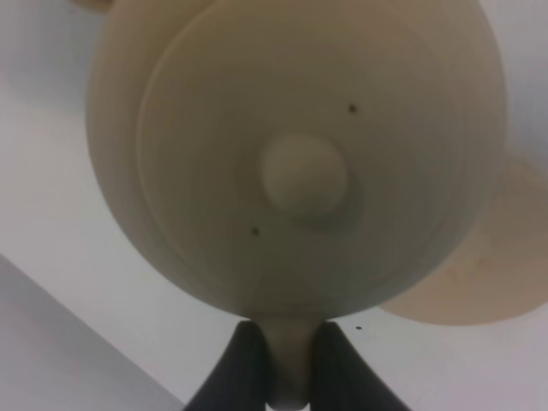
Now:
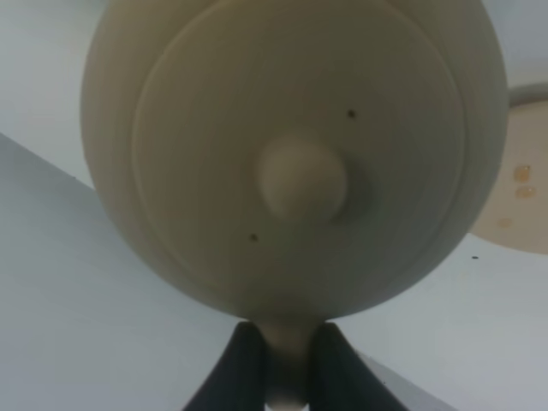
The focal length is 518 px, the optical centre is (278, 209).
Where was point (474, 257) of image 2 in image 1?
[358, 327]
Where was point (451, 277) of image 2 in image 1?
hidden
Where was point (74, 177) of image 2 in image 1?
out of view
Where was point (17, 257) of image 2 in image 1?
out of view
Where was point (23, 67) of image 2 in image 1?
out of view
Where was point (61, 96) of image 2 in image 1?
out of view
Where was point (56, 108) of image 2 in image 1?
out of view
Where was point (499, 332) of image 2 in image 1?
out of view
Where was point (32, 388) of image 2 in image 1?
out of view
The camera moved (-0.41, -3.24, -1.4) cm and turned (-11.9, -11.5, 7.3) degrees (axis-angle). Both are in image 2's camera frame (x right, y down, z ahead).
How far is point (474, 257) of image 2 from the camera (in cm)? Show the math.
Same point in image 1: (358, 327)
Lens distortion: small
With the camera's turn undone = (358, 327) rotated by (11.9, 11.5, -7.3) degrees = (474, 203)
Shift in y = 203 - 257 = -54 px
Pixels from centre = 203 - 209 = -6 px
Depth = (focal length * move down - pixels from centre * move ahead) / shift = (518 * (-3.24) - (-6) * (-1.4)) / (-54) = (-1678.32 - 8.4) / (-54) = -1686.72 / (-54) = 31.2 cm
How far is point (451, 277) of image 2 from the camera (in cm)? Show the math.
Same point in image 1: hidden, so can't triangulate
Depth by eye ~ 33.8 cm
